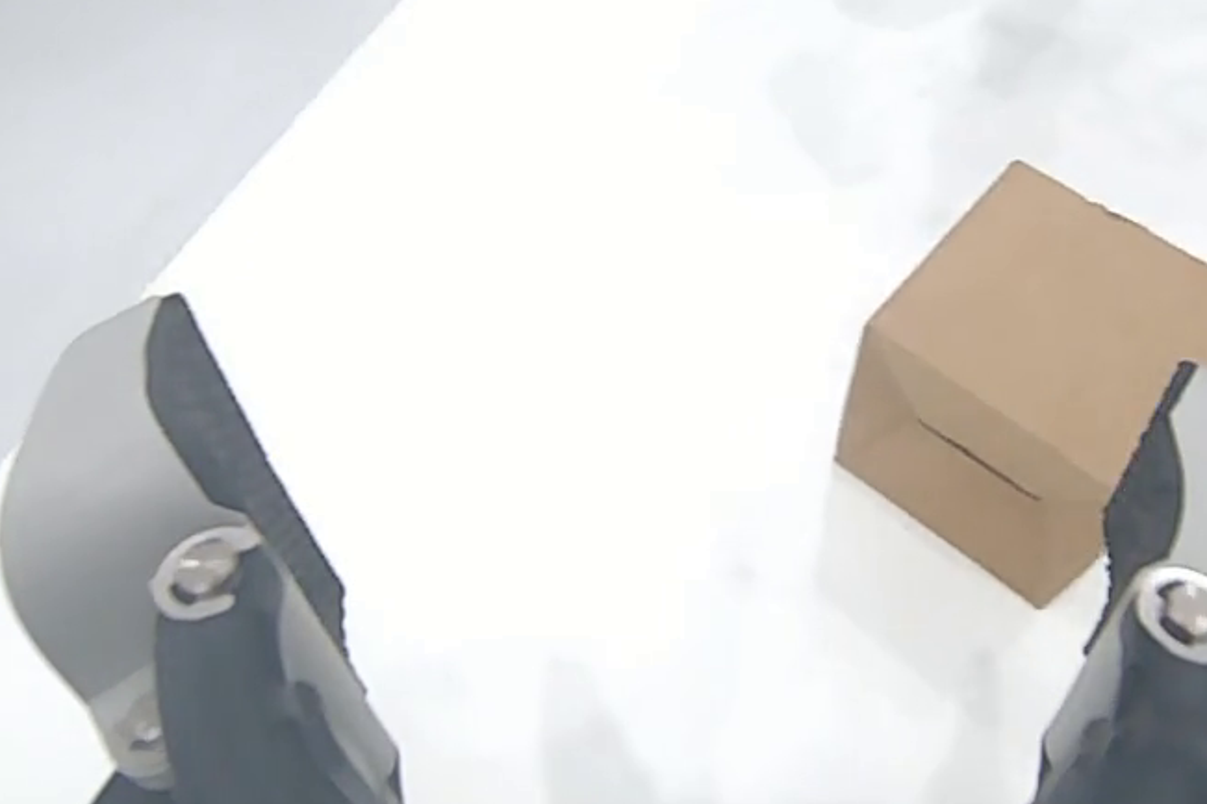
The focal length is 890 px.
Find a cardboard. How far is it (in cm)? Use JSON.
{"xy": [1013, 376], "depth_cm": 22.4}
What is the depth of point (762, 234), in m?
0.357
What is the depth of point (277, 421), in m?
0.310
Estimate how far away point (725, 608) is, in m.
0.273
